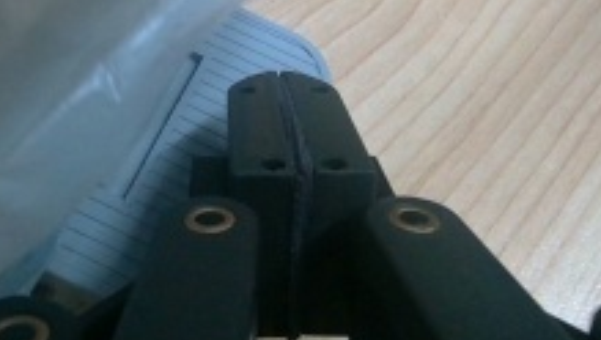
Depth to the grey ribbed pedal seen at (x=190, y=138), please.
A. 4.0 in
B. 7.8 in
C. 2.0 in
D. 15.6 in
A
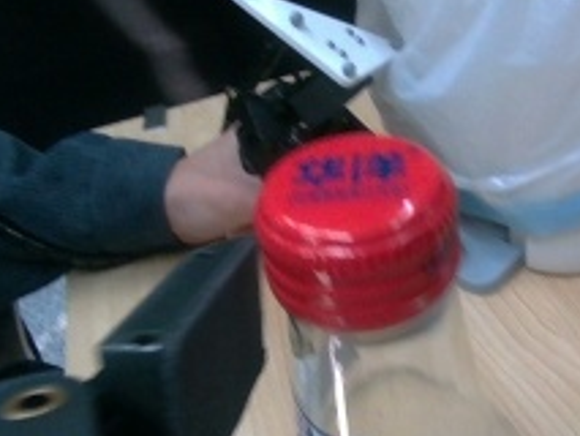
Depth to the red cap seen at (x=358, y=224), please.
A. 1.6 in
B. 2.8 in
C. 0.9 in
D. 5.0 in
B
